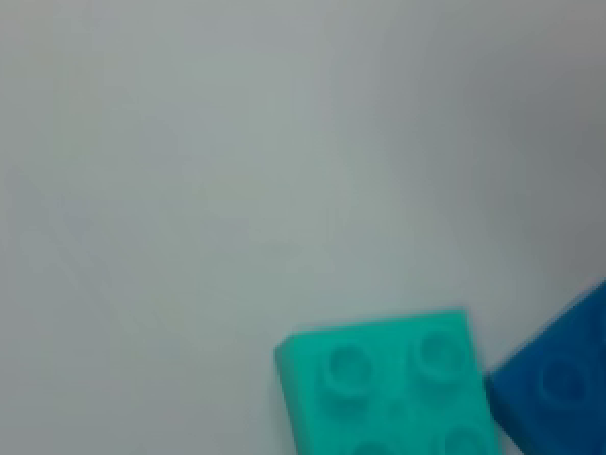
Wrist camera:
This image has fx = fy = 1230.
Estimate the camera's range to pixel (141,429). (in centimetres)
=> 19.5
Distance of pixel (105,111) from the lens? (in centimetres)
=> 21.2
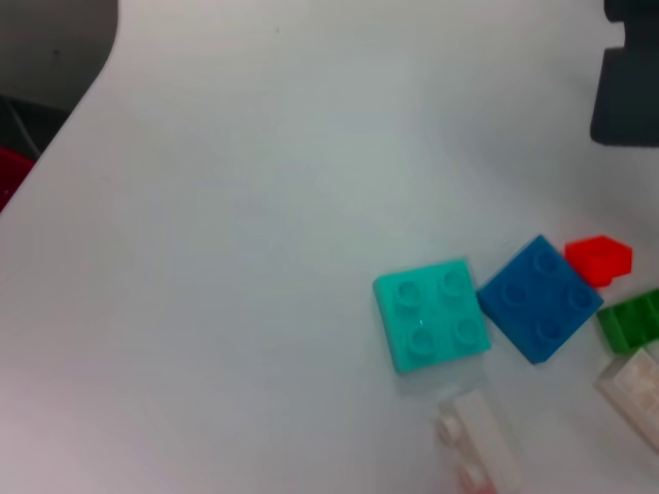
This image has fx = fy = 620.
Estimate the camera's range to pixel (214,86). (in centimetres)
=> 22.2
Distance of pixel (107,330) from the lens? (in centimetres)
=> 19.4
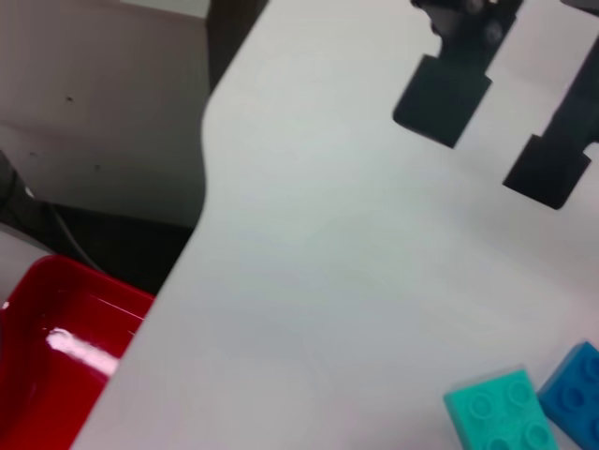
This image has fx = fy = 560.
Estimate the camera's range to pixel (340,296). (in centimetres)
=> 22.7
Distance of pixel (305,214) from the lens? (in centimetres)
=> 24.0
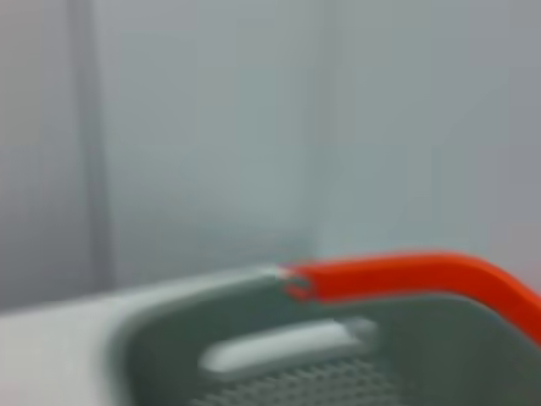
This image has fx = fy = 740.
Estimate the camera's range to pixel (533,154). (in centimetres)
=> 48.6
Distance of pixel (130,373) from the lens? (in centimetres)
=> 38.6
